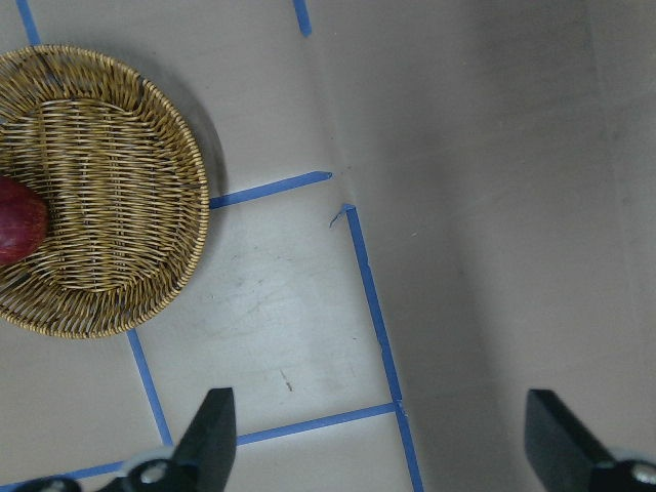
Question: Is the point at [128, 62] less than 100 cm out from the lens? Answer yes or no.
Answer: Yes.

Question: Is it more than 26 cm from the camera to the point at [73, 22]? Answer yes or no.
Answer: Yes.

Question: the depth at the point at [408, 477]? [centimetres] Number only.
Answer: 49.2

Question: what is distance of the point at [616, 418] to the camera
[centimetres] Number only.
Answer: 47.4

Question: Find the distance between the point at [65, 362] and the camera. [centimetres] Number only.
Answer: 47.9

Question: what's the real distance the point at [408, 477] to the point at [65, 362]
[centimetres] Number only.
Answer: 36.7

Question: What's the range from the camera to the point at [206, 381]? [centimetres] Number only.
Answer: 47.9

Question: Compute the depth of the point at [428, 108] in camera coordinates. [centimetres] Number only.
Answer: 42.1

